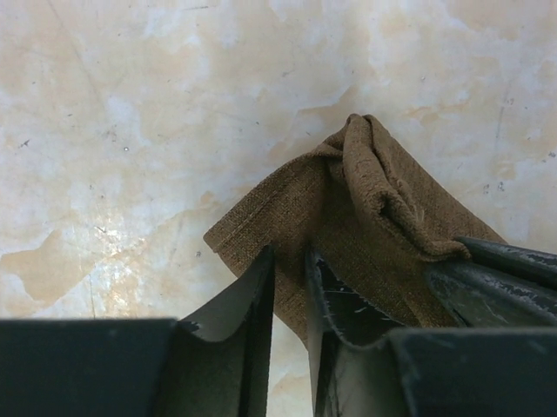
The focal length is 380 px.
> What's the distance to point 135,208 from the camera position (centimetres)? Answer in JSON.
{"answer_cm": 17.1}
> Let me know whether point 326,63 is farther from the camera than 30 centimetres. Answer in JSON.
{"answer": false}
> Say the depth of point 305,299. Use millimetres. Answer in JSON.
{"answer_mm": 147}
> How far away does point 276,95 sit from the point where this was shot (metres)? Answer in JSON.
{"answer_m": 0.168}
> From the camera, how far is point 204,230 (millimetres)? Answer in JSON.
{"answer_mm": 171}
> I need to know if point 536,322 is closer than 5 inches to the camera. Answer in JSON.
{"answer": true}
